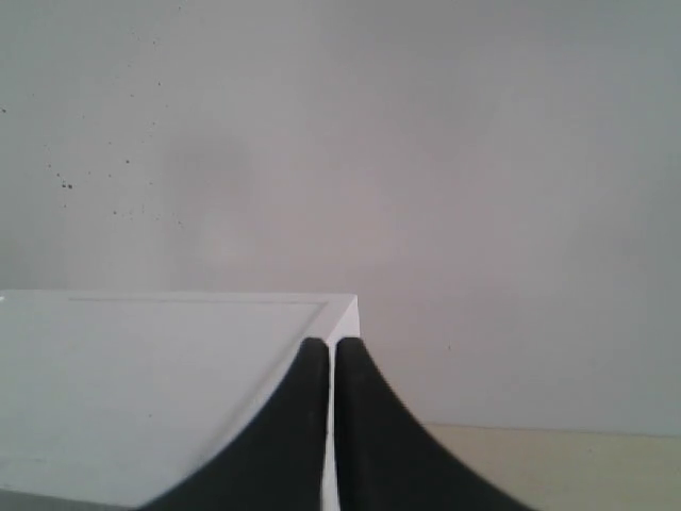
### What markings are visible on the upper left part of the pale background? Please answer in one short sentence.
Small dark specks are scattered across that area.

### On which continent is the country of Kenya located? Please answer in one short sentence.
Kenya is located in Africa.

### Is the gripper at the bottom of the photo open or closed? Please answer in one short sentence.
The gripper is closed, or very nearly so.

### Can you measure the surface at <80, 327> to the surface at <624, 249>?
~0.524 m

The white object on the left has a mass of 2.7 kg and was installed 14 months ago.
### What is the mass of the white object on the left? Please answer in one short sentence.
The white object on the left has a mass of 2.7 kg.

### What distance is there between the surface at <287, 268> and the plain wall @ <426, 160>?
~0.213 m

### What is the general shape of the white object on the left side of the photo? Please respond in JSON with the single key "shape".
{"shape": "rectangular"}

